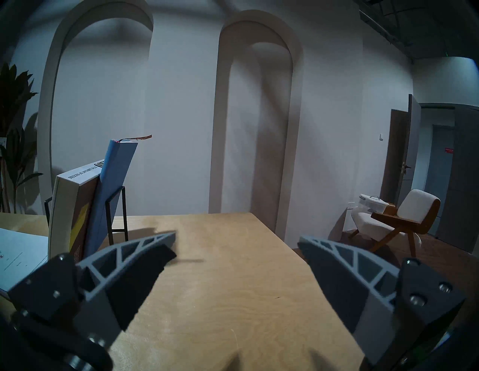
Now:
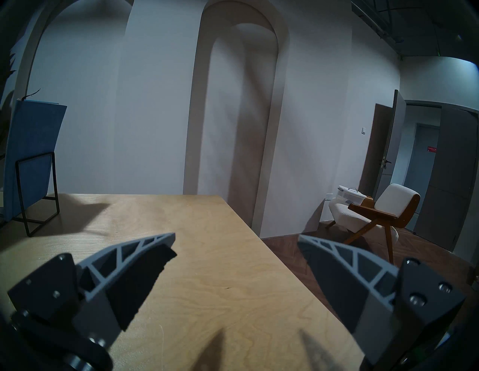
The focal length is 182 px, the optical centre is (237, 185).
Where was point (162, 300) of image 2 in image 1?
[228, 309]
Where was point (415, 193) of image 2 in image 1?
[435, 198]
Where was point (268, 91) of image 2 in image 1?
[285, 106]
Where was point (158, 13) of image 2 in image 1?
[178, 38]
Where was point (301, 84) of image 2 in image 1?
[317, 97]
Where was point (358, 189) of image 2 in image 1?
[380, 197]
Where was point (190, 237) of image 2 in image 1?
[236, 253]
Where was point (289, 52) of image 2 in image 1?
[303, 68]
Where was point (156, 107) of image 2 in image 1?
[182, 129]
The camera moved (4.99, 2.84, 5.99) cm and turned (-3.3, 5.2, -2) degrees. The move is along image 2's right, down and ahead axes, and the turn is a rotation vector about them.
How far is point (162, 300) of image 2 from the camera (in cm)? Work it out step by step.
In image 1: (228, 309)
Lens distortion: too large to triangulate
Estimated depth ≈ 21.2 cm
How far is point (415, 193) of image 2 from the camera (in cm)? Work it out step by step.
In image 1: (435, 198)
Lens distortion: too large to triangulate
Estimated depth ≈ 140.6 cm
